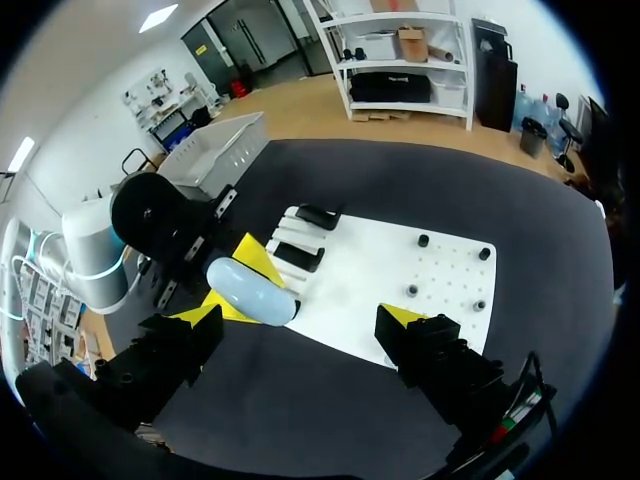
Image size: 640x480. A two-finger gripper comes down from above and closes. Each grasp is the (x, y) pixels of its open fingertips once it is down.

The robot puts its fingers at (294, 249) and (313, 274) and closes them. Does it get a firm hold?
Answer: No

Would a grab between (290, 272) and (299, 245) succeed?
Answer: Yes

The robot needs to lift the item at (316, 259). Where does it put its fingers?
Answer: [[295, 276], [310, 246]]

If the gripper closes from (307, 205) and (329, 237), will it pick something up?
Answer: No

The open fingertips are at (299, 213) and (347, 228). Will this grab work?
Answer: Yes

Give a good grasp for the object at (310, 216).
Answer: [[315, 234], [327, 208]]

